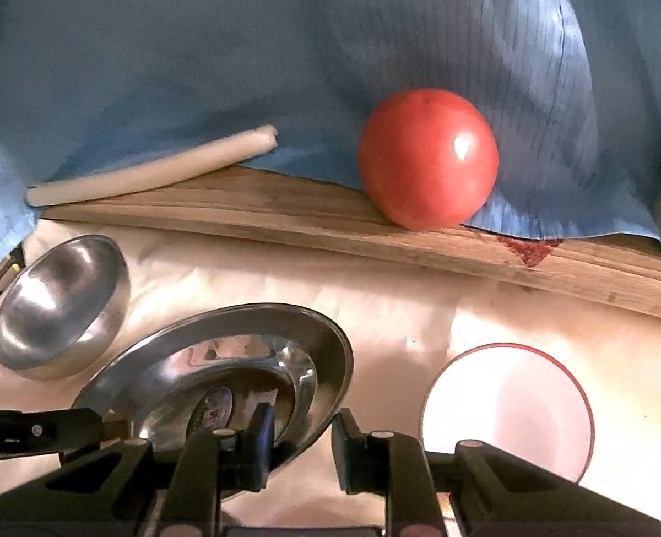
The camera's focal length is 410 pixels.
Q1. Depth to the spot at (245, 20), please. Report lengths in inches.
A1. The depth is 8.2in.

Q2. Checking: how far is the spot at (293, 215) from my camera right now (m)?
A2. It's about 0.238m away.

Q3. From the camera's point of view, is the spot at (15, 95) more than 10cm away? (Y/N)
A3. Y

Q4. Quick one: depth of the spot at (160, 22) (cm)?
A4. It's roughly 21.5cm from the lens.

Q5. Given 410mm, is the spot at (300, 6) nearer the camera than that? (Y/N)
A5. Y

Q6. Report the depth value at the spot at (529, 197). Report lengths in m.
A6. 0.214m, roughly.

